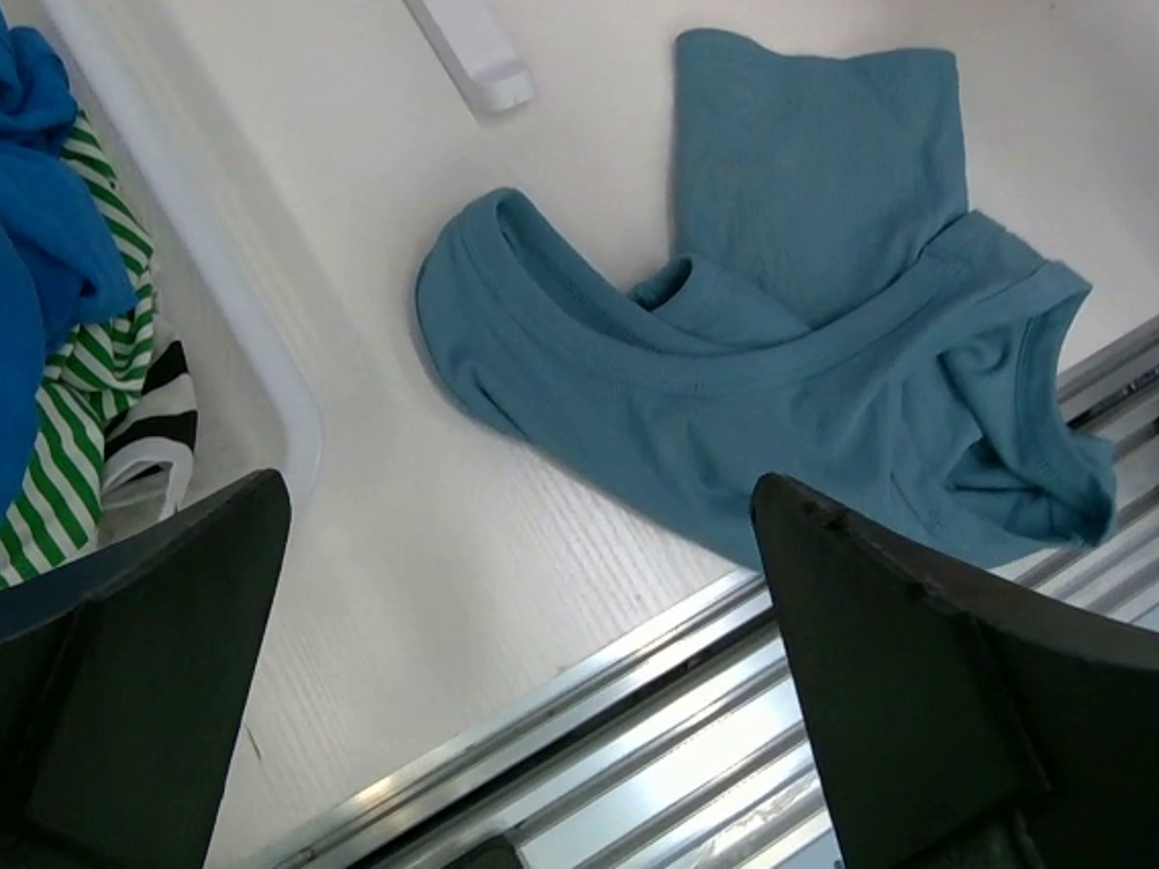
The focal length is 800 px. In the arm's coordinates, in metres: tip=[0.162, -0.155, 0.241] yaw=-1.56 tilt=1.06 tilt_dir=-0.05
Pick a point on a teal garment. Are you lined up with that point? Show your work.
Teal garment: pixel (845, 333)
Where the gripper would land if it went straight down: (476, 518)
Error right in the picture ≈ 0.175 m
Error up in the picture ≈ 0.092 m
Picture right, in the arm's axes = (cos(yaw), sin(yaw)) = (cos(-1.56), sin(-1.56)) = (0.011, -1.000)
Picture up, in the arm's axes = (-sin(yaw), cos(yaw)) = (1.000, 0.011)
Move = error right × picture right + error up × picture up = 0.175 × (0.011, -1.000) + 0.092 × (1.000, 0.011) = (0.094, -0.174) m
Goal = tip + move = (0.162, -0.155) + (0.094, -0.174) = (0.256, -0.329) m
Distance to move = √(0.094² + (-0.174)²) = 0.198 m
Lined up (within 0.02 m)? 0.198 ≥ 0.02, so no
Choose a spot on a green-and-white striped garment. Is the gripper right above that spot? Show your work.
Green-and-white striped garment: pixel (92, 380)
Where the gripper would land if it went straight down: (476, 518)
Error right in the picture ≈ -0.152 m
Error up in the picture ≈ 0.048 m
Picture right, in the arm's axes = (cos(yaw), sin(yaw)) = (cos(-1.56), sin(-1.56)) = (0.011, -1.000)
Picture up, in the arm's axes = (-sin(yaw), cos(yaw)) = (1.000, 0.011)
Move = error right × picture right + error up × picture up = -0.152 × (0.011, -1.000) + 0.048 × (1.000, 0.011) = (0.046, 0.153) m
Goal = tip + move = (0.162, -0.155) + (0.046, 0.153) = (0.208, -0.002) m
Distance to move = √(0.046² + 0.153²) = 0.160 m
Lined up (within 0.02 m)? 0.160 ≥ 0.02, so no
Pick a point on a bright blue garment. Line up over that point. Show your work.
Bright blue garment: pixel (1, 256)
Where the gripper would land if it went straight down: (476, 518)
Error right in the picture ≈ -0.154 m
Error up in the picture ≈ 0.074 m
Picture right, in the arm's axes = (cos(yaw), sin(yaw)) = (cos(-1.56), sin(-1.56)) = (0.011, -1.000)
Picture up, in the arm's axes = (-sin(yaw), cos(yaw)) = (1.000, 0.011)
Move = error right × picture right + error up × picture up = -0.154 × (0.011, -1.000) + 0.074 × (1.000, 0.011) = (0.072, 0.155) m
Goal = tip + move = (0.162, -0.155) + (0.072, 0.155) = (0.234, 0.000) m
Distance to move = √(0.072² + 0.155²) = 0.171 m
Lined up before the move (within 0.02 m)? 0.171 ≥ 0.02, so no
